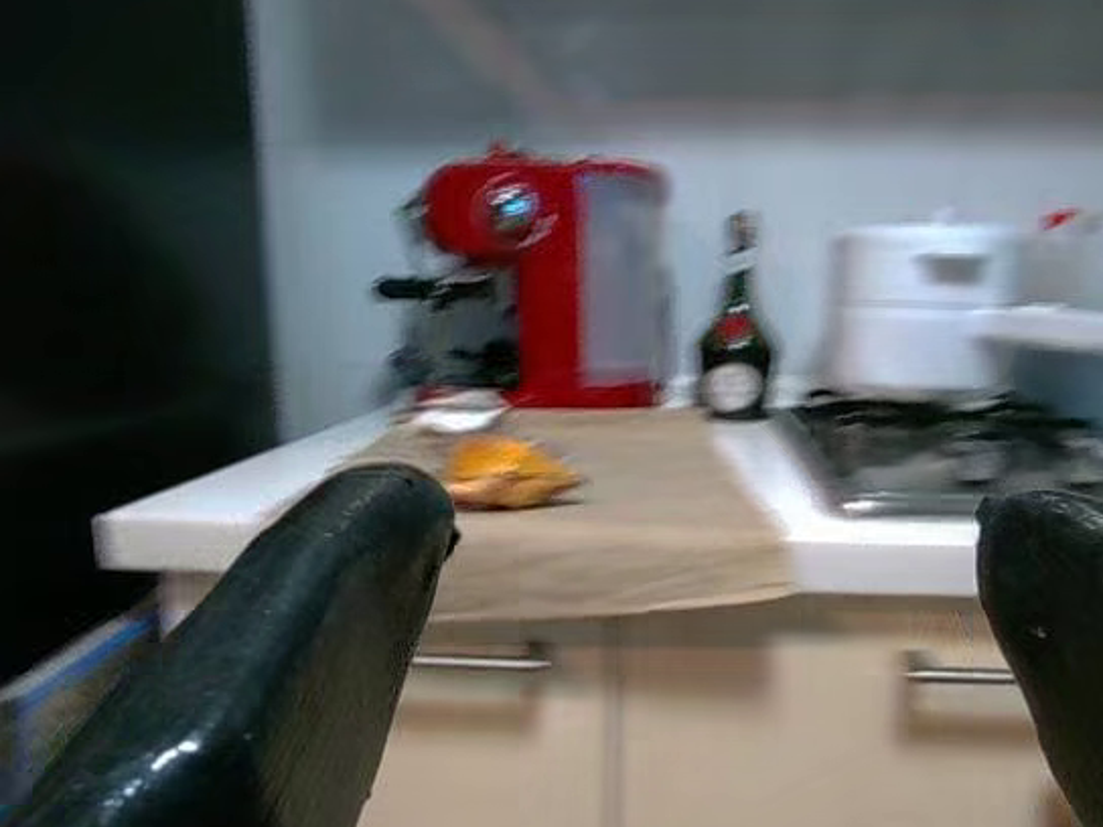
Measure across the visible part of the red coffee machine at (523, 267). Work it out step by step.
True span: about 24.8 cm
Opposite edges: (523, 155), (523, 404)
Apparent span = 404 - 155 = 249 px
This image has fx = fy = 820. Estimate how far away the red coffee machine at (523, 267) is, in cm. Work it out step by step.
Depth = focal length * true span / apparent span = 820 * 24.8 / 249 = 81.7 cm
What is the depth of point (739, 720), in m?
0.52
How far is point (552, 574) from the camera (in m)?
0.48
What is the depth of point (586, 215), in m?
0.81
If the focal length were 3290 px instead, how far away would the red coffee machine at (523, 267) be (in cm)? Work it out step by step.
Depth = focal length * true span / apparent span = 3290 * 24.8 / 249 = 327.7 cm
